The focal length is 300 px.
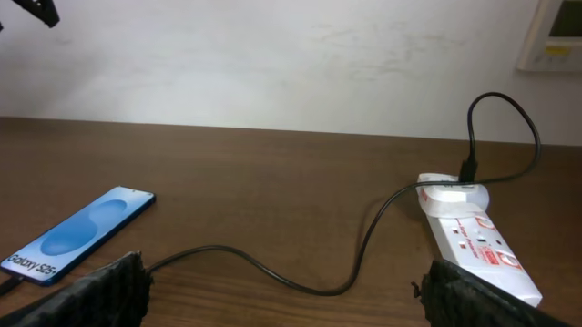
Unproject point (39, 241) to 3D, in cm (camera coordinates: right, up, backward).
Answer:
(-28.4, -8.9, -32.9)

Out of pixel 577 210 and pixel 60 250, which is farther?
pixel 577 210

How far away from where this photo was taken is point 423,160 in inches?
20.59

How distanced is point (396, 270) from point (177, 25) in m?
0.562

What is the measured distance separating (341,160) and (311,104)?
0.498 ft

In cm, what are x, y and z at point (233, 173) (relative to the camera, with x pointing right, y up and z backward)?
(-9.3, -1.6, -48.0)

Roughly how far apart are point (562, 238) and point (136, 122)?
77.6 cm

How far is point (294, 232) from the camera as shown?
0.358 m

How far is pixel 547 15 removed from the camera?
1.546ft

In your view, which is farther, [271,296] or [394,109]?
[394,109]

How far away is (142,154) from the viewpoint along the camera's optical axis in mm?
537

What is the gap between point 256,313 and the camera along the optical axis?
0.866ft

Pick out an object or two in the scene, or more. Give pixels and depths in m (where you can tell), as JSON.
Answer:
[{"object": "wall", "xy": [271, 62], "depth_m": 0.575}, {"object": "cable", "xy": [315, 291]}]

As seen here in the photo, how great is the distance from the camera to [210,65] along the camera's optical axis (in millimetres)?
592

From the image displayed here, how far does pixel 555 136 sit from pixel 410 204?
1.329ft

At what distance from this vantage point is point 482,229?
324 millimetres

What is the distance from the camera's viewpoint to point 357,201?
41.4 cm

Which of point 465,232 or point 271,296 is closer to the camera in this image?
point 271,296
